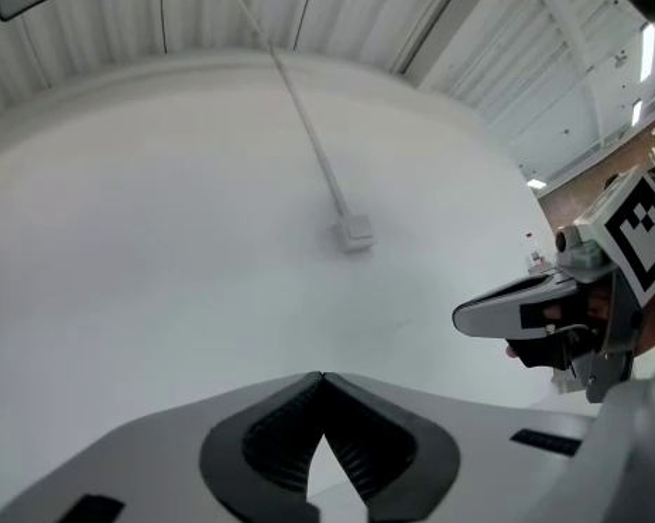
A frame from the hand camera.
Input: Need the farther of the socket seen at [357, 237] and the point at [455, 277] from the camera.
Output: the point at [455, 277]
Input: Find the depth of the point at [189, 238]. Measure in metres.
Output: approximately 0.429 metres
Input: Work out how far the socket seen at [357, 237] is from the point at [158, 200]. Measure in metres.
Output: approximately 0.503 metres
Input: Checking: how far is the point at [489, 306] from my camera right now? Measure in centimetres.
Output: approximately 14.4 centimetres
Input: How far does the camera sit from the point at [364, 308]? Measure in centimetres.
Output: approximately 50.9 centimetres
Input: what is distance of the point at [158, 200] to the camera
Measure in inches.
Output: approximately 17.0 inches
